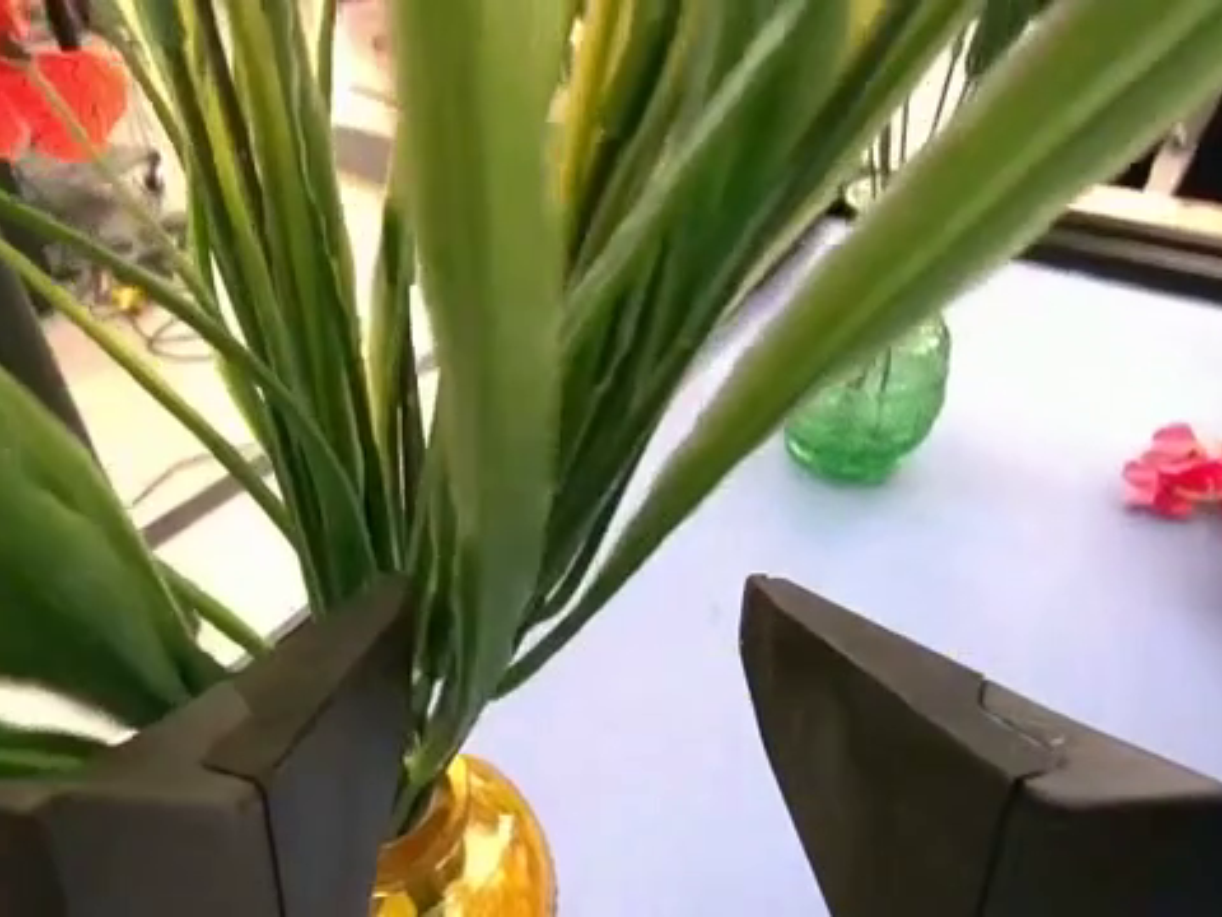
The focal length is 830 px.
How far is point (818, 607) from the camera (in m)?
0.095
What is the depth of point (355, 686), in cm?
7.8
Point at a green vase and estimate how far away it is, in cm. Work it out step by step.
Position in the image: (859, 424)
Edge pixels: (803, 464), (947, 373)
Size in pixels = sqrt((947 - 803)^2 + (464 - 373)^2) = 170 px
Physical size: about 7.5 cm
Depth = focal length * physical size / size in pixels = 830 * 7.5 / 170 = 36.6 cm
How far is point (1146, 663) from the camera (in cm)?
31.2
